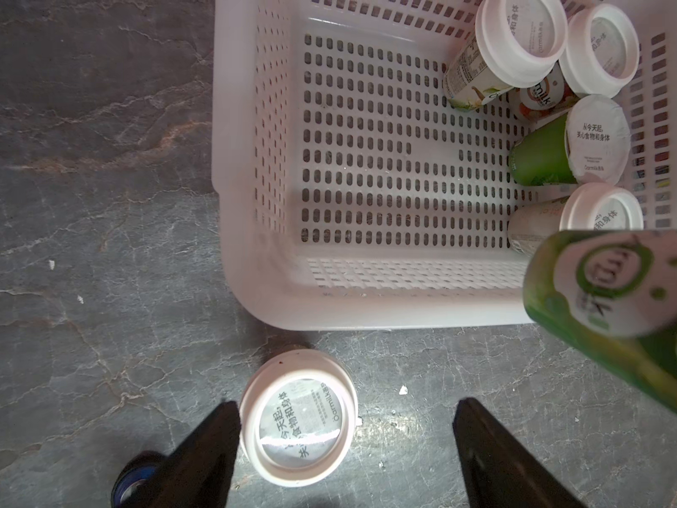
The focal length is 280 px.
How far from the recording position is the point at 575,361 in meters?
0.314

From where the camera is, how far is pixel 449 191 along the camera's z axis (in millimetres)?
274

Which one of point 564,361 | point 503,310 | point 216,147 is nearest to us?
point 216,147

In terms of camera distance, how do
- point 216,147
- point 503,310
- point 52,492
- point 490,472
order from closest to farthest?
point 490,472, point 216,147, point 503,310, point 52,492

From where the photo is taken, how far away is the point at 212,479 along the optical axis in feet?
0.270

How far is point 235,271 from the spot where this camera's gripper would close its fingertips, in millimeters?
77

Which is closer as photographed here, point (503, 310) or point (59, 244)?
point (503, 310)

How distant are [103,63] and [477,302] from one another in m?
0.307

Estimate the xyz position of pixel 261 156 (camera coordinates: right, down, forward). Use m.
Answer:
(-0.043, -0.051, 0.160)

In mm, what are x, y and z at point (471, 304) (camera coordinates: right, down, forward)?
(78, 28, 164)

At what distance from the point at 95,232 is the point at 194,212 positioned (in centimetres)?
6.7

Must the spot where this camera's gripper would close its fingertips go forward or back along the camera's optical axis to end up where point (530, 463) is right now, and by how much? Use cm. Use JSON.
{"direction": "back", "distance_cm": 3.0}

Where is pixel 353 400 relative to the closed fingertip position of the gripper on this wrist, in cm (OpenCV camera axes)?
(0.7, 3.6, 8.4)

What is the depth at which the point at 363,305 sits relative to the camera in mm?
150

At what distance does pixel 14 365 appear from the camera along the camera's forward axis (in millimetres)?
200

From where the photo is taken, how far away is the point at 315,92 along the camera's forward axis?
0.246m

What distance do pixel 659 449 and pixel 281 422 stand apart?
0.483 metres

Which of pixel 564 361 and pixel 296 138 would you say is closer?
pixel 296 138

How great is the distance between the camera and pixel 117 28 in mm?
219

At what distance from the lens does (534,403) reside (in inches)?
11.77

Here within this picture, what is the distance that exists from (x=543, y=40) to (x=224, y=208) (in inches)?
10.47

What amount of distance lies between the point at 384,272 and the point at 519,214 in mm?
165

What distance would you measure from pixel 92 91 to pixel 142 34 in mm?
56

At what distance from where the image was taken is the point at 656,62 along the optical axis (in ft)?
0.756

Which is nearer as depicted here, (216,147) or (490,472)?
(490,472)

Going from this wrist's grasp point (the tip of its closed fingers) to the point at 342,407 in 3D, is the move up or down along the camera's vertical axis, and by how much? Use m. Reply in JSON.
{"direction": "down", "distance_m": 0.037}

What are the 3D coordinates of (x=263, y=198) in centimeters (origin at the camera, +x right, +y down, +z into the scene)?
(-4.4, -3.0, 16.8)
